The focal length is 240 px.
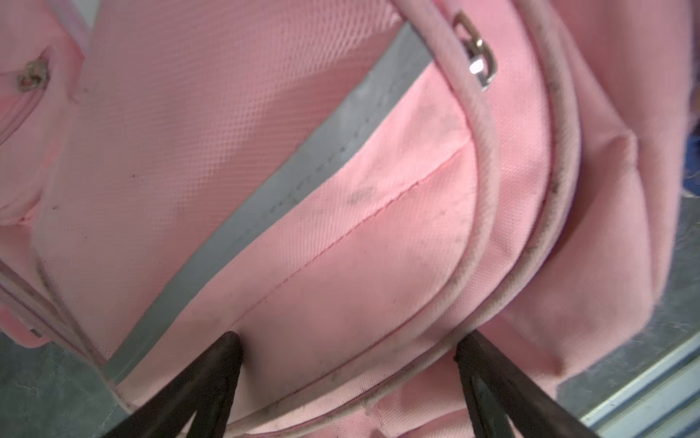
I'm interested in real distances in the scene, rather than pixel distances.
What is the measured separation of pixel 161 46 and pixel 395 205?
0.257 ft

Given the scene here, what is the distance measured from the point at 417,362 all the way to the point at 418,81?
0.284 feet

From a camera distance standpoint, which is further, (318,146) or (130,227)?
(130,227)

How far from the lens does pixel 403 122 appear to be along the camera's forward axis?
6.0 centimetres

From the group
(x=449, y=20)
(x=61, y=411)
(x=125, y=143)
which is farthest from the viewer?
(x=61, y=411)

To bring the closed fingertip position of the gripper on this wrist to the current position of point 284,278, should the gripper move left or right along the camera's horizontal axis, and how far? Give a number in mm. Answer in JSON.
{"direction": "left", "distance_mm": 22}

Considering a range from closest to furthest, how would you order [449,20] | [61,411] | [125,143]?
[449,20] < [125,143] < [61,411]

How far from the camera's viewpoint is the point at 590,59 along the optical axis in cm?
7.4

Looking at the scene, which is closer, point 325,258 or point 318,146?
point 318,146

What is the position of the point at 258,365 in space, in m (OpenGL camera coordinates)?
(-0.035, -0.057, -0.095)

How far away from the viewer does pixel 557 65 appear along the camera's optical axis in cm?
6.6

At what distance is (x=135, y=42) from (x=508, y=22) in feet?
0.340

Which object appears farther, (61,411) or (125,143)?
(61,411)

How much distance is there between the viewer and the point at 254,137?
68 mm

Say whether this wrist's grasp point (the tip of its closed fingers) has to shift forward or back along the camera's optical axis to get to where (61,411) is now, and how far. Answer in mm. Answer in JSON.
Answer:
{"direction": "forward", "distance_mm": 107}

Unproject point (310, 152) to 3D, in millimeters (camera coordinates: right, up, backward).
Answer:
(-10, 13, -63)

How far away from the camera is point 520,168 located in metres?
0.074

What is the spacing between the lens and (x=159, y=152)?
0.256ft

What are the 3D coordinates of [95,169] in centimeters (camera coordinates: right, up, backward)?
(-9.0, 1.3, -8.7)

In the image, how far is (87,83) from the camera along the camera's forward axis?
0.263ft

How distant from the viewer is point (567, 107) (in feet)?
0.224

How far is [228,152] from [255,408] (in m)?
0.093

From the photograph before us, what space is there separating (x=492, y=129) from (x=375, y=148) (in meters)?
0.030

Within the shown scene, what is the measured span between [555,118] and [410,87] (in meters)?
0.047

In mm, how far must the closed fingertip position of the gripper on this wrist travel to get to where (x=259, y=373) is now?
35

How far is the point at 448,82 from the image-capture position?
0.057m

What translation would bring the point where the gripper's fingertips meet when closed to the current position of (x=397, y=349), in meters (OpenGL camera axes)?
(0.017, 0.006, 0.010)
